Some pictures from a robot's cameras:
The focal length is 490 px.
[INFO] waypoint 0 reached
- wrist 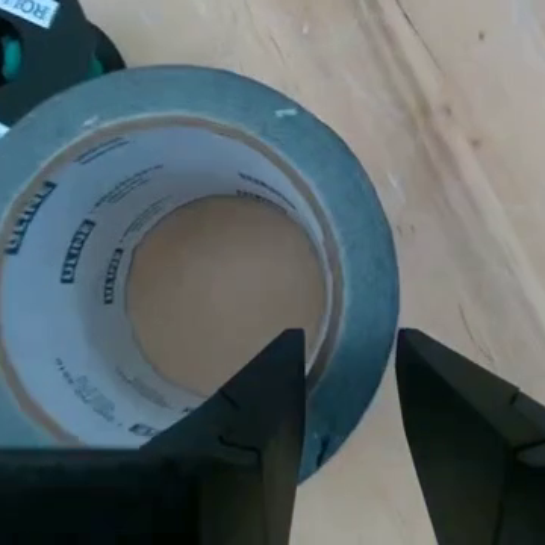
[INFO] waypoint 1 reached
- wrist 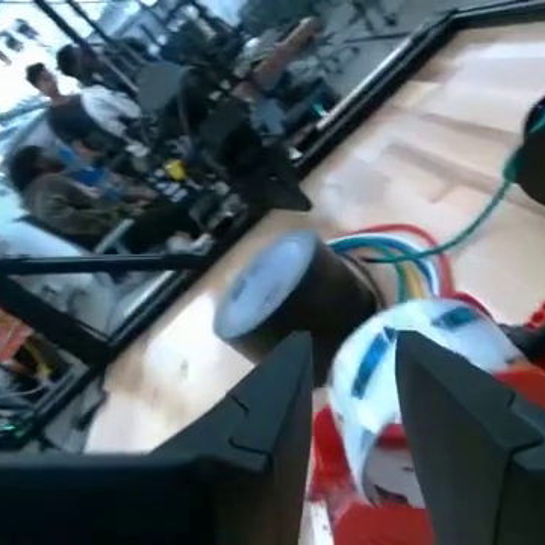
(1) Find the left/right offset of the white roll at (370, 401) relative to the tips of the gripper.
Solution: Right: 1.2cm
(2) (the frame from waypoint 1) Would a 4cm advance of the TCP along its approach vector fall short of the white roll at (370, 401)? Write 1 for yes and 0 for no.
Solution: 1
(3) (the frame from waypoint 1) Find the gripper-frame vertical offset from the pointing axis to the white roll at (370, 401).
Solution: Down: 5.1cm
